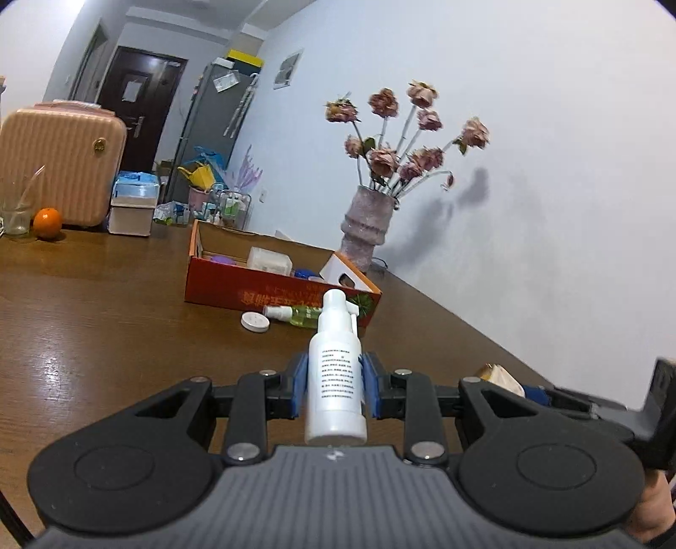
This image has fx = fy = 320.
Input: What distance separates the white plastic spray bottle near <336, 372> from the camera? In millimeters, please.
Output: It's roughly 126 mm from the lens.
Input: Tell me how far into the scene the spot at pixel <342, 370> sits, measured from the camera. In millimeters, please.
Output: 128 mm or so.
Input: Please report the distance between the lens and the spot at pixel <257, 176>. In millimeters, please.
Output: The camera is 2272 mm from the spot at pixel <257, 176>.
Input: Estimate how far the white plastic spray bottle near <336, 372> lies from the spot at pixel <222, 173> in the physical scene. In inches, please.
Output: About 102.1 in, straight-line.
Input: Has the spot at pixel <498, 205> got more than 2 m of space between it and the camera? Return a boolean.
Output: False
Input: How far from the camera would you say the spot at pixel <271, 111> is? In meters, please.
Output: 2.260 m, roughly.
